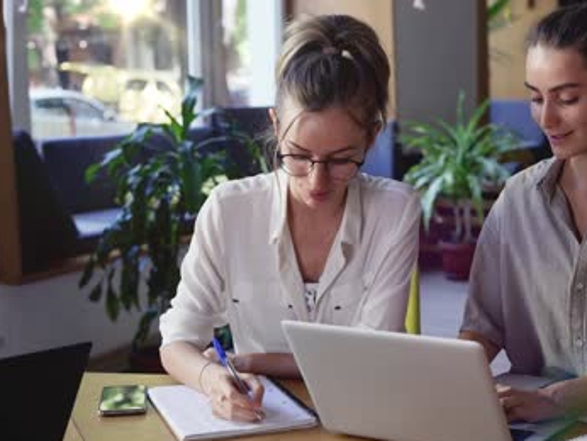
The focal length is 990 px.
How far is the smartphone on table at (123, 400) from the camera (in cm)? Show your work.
Opposite edges: (99, 401), (147, 399)
Physical size ≈ 7.0 cm
Apparent size = √((147 − 99)² + (401 − 399)²) = 48 px
Distance from the camera = focal length × physical size ÷ apparent size = 990 × 7.0 ÷ 48 = 144.4 cm
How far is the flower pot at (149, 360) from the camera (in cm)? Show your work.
Opposite edges: (129, 369), (164, 369)
Physical size ≈ 12.9 cm
Apparent size = 164 − 129 = 35 px
Distance from the camera = focal length × physical size ÷ apparent size = 990 × 12.9 ÷ 35 = 364.9 cm
